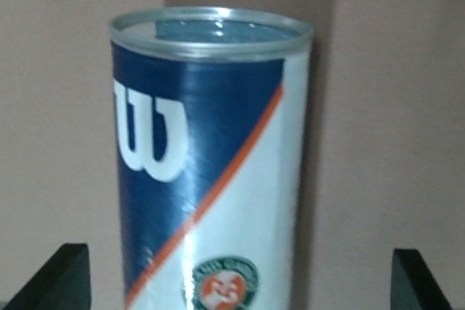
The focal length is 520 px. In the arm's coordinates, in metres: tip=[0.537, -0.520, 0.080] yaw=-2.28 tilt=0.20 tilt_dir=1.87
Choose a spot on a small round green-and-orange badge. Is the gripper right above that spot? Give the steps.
Small round green-and-orange badge: pixel (224, 290)
Where the gripper would land: (249, 244)
Gap right in the picture: about -0.011 m
Gap up in the picture: about -0.018 m
Picture right, in the arm's axes = (cos(yaw), sin(yaw)) = (cos(-2.28), sin(-2.28)) = (-0.651, -0.759)
Picture up, in the arm's axes = (-sin(yaw), cos(yaw)) = (0.759, -0.651)
Move = gap right * picture right + gap up * picture up = -0.011 * (-0.651, -0.759) + (-0.018) * (0.759, -0.651) = (-0.007, 0.020) m
Goal = tip + move = (0.537, -0.520) + (-0.007, 0.020) = (0.530, -0.500) m
Length of the move = sqrt((-0.007)^2 + 0.020^2) = 0.021 m
Lined up (within 0.02 m)? 0.021 >= 0.02, so no
